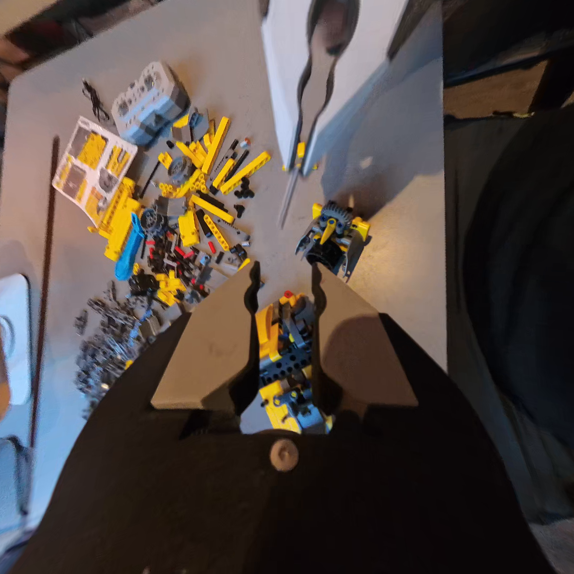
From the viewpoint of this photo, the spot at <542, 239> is 7.4 inches away.
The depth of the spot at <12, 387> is 16.4 inches.
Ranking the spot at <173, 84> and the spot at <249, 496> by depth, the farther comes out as the spot at <173, 84>.
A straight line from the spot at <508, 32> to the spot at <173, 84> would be 14.3 inches long.
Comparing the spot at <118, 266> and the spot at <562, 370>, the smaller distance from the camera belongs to the spot at <562, 370>.
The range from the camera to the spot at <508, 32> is 9.3 inches.
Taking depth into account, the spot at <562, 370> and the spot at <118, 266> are 19.2 inches apart.
